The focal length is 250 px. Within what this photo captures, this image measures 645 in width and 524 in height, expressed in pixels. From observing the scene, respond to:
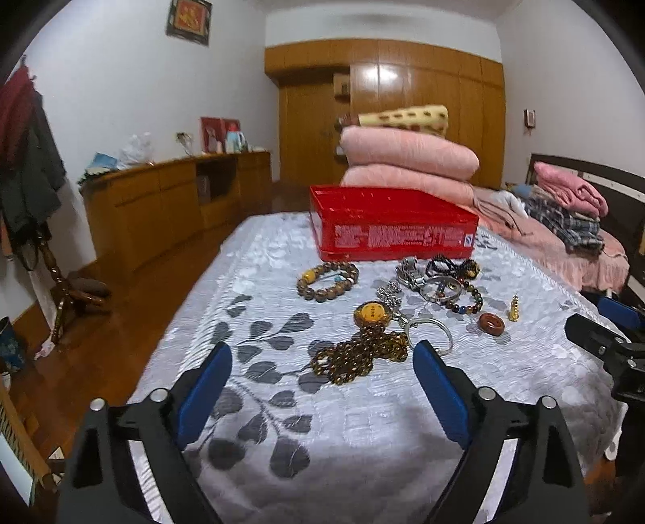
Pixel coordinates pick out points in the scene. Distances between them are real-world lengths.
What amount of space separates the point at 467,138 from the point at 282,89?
3.035 meters

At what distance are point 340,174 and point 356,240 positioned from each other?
376.5 cm

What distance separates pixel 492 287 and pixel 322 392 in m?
0.257

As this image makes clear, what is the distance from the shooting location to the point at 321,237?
31.9cm

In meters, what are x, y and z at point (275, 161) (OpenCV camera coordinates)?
(-0.792, -1.872, 3.762)

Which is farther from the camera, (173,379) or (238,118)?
(238,118)

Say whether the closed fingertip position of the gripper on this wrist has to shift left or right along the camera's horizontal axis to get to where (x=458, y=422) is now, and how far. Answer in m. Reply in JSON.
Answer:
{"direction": "right", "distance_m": 0.045}

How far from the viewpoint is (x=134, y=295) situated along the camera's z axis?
3.708 feet

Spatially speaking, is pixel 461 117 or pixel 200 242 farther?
pixel 461 117

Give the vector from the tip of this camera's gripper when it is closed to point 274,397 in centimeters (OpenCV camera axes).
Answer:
(-3.0, 4.4, 1.2)

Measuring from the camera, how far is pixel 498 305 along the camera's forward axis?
0.765 ft

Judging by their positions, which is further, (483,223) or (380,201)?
(483,223)

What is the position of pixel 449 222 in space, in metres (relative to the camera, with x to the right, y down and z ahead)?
(0.180, -0.074, 0.314)

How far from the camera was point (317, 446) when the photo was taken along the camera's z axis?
0.371 ft

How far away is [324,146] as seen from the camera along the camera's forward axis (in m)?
3.591

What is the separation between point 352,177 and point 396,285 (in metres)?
0.938

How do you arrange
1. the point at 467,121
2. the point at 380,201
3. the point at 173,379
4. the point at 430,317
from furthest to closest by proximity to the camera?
the point at 467,121, the point at 380,201, the point at 430,317, the point at 173,379

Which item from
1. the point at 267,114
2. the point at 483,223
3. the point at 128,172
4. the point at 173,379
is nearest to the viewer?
the point at 173,379

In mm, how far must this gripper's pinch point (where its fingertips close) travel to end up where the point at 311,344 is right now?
63

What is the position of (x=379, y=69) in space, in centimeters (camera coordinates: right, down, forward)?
(77.7, -282.8, 248.5)

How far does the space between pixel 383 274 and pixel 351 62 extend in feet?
12.224

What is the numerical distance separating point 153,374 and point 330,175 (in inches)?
158.21

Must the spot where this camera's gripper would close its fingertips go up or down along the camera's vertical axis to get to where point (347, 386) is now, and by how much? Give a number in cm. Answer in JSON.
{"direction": "down", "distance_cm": 3.9}

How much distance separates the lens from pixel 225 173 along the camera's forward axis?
213.5cm

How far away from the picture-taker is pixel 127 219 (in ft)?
3.588

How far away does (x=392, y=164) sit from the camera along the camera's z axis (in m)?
1.012

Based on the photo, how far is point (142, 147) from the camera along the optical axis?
3.751 feet
